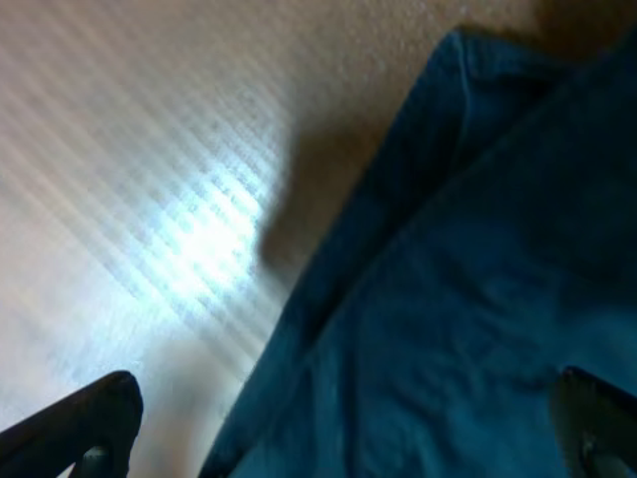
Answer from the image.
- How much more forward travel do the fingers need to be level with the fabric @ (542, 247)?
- 5 cm along the approach axis.
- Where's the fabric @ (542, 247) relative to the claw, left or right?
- That's right.
